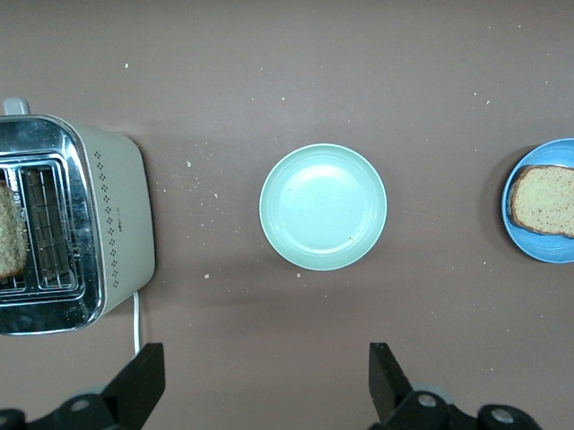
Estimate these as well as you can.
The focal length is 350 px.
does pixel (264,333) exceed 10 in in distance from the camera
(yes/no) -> yes
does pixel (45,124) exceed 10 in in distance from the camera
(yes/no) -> yes
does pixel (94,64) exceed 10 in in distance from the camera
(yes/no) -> yes
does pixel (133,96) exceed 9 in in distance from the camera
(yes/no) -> yes
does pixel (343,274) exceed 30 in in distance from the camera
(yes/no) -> no
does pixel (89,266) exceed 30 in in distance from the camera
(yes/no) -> no
